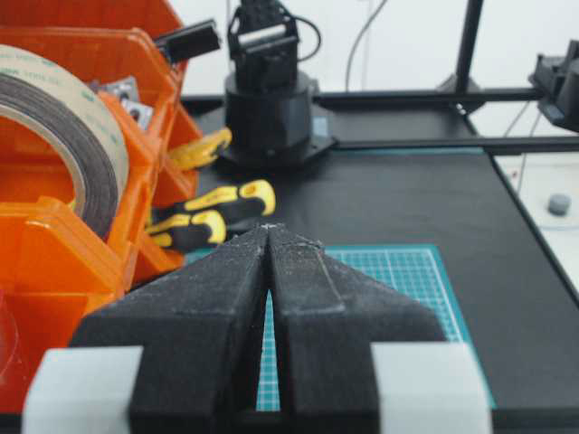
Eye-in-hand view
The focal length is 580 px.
**In this photo, does pixel (529,26) lie less than 1200 millimeters from the point the shot was taken from?**
nope

**Find a tape roll and give the pixel.**
(63,127)

